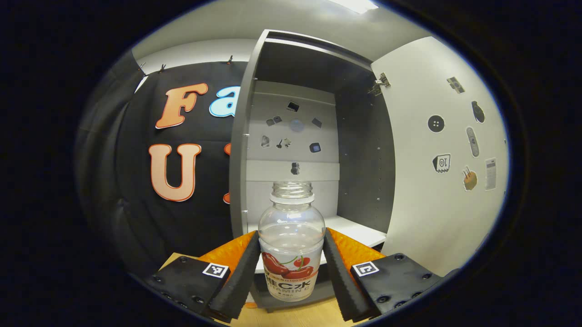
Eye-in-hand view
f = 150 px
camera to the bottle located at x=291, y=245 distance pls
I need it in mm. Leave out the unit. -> 100
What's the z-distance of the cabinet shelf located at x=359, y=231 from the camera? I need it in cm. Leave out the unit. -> 35.2
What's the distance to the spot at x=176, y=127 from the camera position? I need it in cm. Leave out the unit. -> 53.9
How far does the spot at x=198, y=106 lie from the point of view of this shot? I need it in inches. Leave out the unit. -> 23.3
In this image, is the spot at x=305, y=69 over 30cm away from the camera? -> yes
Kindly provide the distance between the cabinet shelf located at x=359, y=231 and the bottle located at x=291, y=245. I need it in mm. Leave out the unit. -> 356
